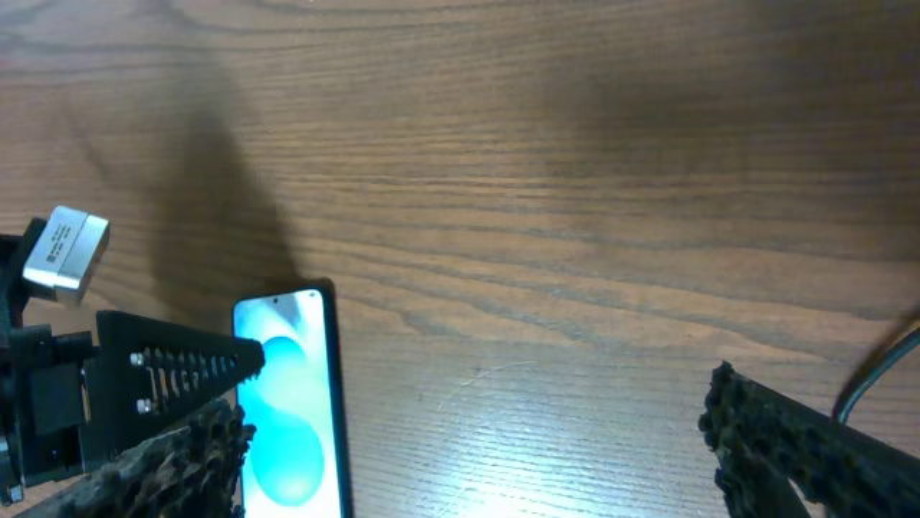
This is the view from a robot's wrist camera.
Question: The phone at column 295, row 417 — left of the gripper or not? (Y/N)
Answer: Y

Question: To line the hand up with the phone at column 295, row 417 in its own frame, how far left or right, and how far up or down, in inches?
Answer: 3.9 in left; 5.4 in down

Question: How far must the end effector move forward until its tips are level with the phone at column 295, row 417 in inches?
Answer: 5.7 in

